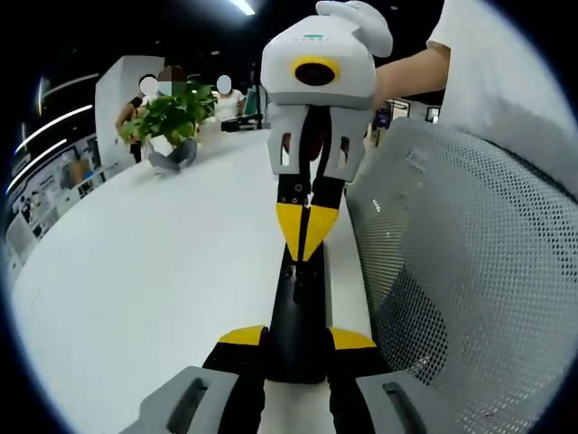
Q: At what distance from the camera does the potted plant @ column 172, row 116 appear?
a: 34 inches b: 16 inches
A: b
Q: Based on this photo, what's the distance between the slim black remote @ column 296, row 316 and the potted plant @ column 172, row 116?
a: 45 inches b: 25 inches c: 81 inches
A: b
Q: How far does the white table @ column 163, row 271 lie from the point of view of this shot?
a: 7 inches b: 11 inches
A: a
Q: Is the slim black remote @ column 296, row 316 in excess of 9 inches from the lens?
a: Yes b: No
A: b
Q: How far off is pixel column 330, row 304 from whoever took this picture?
a: 6 inches b: 9 inches
A: a
